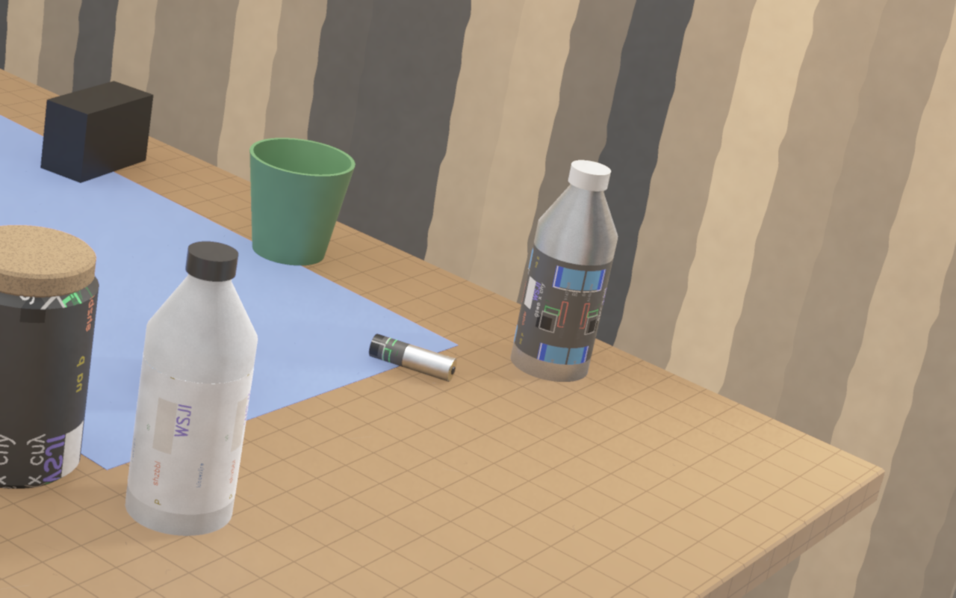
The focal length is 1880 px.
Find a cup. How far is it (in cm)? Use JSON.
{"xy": [296, 199], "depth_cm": 152.5}
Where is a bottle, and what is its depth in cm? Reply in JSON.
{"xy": [567, 279], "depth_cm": 141.0}
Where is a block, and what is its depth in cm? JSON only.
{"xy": [95, 131], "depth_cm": 163.8}
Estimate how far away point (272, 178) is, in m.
1.521
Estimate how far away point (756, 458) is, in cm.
138.2
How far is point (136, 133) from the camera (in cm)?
169.5
